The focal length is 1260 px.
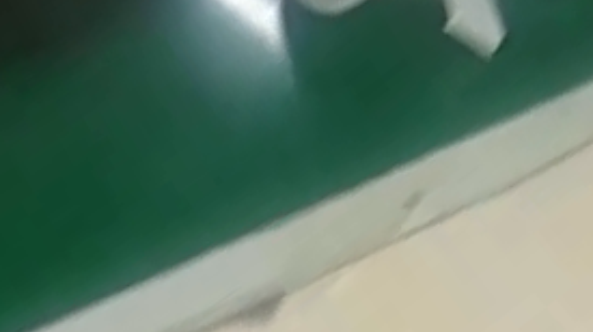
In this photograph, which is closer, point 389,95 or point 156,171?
point 389,95

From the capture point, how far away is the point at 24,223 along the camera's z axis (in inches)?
56.28

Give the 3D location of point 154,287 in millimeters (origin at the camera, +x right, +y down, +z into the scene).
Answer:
(-72, 62, 635)

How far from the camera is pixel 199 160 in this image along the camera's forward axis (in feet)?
5.16

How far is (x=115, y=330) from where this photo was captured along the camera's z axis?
1.942 ft

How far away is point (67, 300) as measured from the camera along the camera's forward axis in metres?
1.47

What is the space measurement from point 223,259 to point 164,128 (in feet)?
3.04

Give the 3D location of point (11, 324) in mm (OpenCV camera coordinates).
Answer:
(-326, 182, 1423)

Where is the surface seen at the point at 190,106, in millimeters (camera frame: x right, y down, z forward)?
(-133, -75, 1581)

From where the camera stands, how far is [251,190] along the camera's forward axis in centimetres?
150.5

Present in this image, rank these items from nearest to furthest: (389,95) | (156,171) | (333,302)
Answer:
(333,302) → (389,95) → (156,171)

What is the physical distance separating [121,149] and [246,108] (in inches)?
6.49

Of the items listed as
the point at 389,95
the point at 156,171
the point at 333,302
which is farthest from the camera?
the point at 156,171

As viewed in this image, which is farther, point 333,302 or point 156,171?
point 156,171

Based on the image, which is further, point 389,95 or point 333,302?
point 389,95

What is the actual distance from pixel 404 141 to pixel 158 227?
1.614 feet

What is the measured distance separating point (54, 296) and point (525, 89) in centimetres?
65.3

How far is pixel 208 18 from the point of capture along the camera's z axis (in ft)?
5.20

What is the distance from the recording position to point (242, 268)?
0.65 m

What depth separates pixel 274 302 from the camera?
60.8 centimetres

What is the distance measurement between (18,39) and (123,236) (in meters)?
0.28

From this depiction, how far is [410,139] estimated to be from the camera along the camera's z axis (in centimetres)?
111.0

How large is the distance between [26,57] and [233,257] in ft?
3.04
